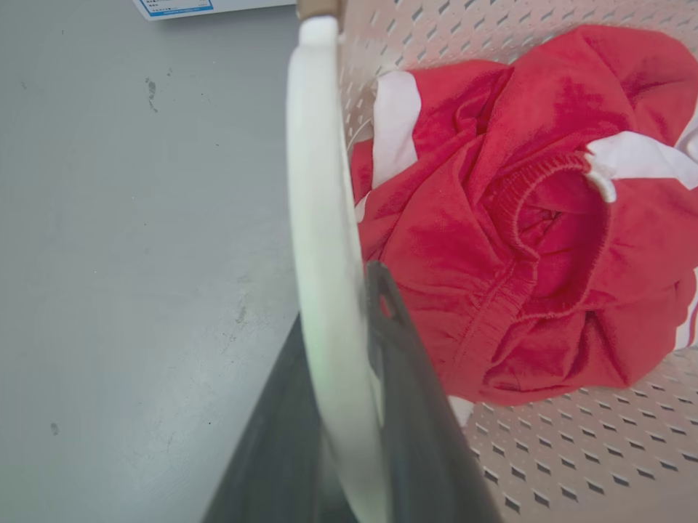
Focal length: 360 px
Input: Can you tell how far the point at (670, 203) is from the camera?
[A] 0.411 m
[B] 0.094 m
[C] 0.197 m
Output: [C] 0.197 m
Input: what is distance of the point at (576, 55) to the camera
[A] 0.557 m
[B] 0.179 m
[C] 0.101 m
[D] 0.316 m
Output: [B] 0.179 m
Input: How far away does the point at (503, 224) sit from the point where this was shot?
[A] 0.309 m
[B] 0.188 m
Output: [B] 0.188 m
